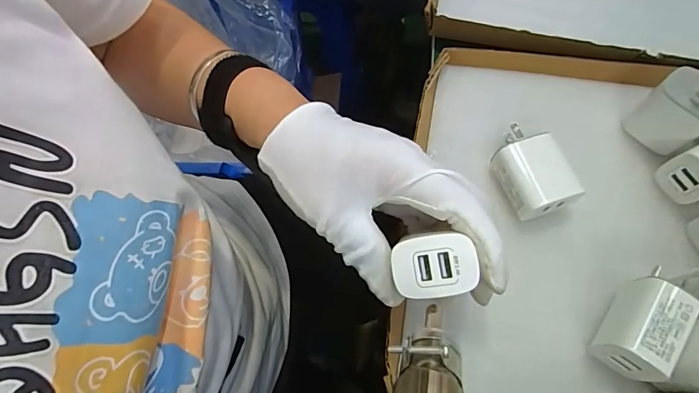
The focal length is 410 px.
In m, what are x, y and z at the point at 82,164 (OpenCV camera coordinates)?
(-0.118, -0.014, 0.179)

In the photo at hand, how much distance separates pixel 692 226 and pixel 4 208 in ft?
1.21

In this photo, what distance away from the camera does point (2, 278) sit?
0.15 m

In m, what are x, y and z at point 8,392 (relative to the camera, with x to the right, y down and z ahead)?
(-0.126, 0.073, 0.150)

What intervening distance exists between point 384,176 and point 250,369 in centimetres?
24.0

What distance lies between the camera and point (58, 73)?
0.18 meters

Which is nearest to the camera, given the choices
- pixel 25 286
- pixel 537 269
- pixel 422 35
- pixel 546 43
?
pixel 25 286

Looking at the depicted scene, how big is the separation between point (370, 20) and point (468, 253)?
37.30 inches

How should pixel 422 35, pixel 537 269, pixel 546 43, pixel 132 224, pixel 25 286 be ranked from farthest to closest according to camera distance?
pixel 422 35
pixel 546 43
pixel 537 269
pixel 132 224
pixel 25 286

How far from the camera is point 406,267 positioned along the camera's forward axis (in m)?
0.19

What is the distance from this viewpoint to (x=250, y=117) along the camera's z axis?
0.853 feet

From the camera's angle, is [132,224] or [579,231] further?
[579,231]

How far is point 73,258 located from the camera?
17.6 centimetres

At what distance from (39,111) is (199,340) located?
6.16 inches

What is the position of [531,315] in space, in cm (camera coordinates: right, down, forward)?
(11.2, 7.3, 25.0)

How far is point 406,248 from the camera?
19.3 cm

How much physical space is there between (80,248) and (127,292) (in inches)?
1.28

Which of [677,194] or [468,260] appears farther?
[677,194]

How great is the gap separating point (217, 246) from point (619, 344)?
0.26 meters

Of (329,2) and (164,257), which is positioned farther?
(329,2)

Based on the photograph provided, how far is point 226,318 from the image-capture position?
29.5 centimetres

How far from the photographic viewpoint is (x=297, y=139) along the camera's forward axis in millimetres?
216

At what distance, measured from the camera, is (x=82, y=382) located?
6.84 inches
